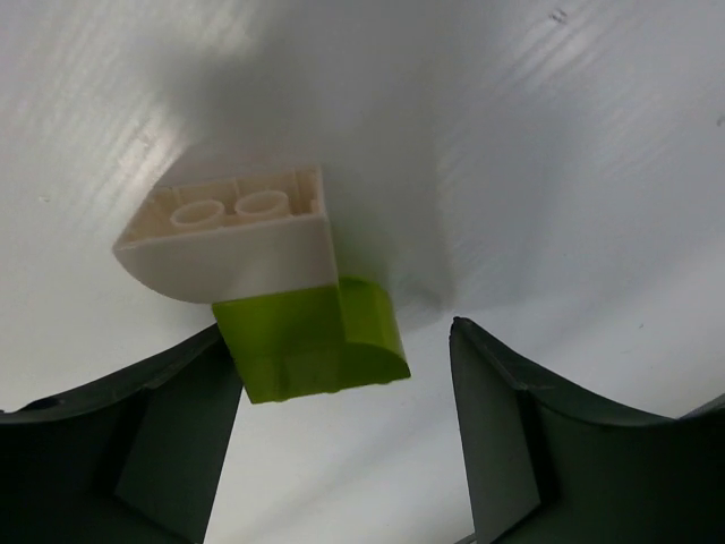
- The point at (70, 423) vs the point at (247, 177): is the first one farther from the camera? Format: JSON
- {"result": false}
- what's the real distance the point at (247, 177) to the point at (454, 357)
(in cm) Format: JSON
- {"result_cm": 8.0}
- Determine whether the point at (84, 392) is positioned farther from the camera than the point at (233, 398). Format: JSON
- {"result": false}
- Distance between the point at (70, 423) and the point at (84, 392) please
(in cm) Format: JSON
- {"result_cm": 2.5}
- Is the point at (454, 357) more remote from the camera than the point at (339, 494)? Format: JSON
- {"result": false}
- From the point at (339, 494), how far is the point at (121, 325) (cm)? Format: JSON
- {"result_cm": 13.6}
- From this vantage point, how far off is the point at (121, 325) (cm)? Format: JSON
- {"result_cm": 14.6}
